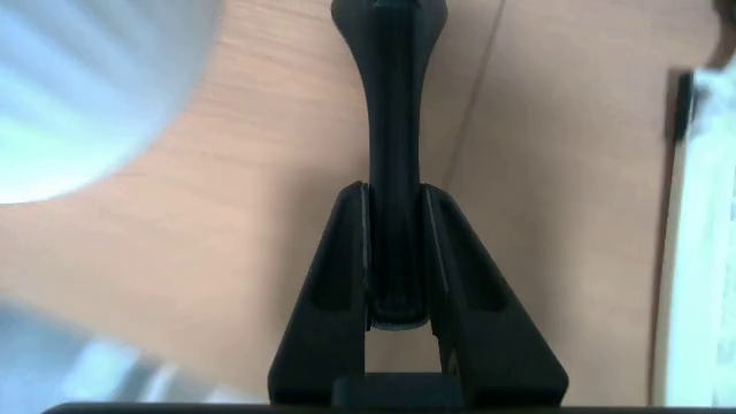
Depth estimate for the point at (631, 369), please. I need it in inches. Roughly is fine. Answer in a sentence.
The distance from the camera to the point at (631, 369) is 6 inches.
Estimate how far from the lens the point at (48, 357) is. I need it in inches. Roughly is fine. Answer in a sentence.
In this image, the depth of the point at (48, 357) is roughly 6 inches.
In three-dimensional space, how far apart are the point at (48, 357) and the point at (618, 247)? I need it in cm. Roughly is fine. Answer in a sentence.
From the point at (48, 357) to the point at (618, 247) it is 25 centimetres.
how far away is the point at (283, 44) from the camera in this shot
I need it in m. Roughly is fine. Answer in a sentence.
Along the camera's viewing axis, the point at (283, 44) is 0.19 metres out.
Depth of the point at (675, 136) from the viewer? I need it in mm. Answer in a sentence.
The point at (675, 136) appears at a camera distance of 175 millimetres.
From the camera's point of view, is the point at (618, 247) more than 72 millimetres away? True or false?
True
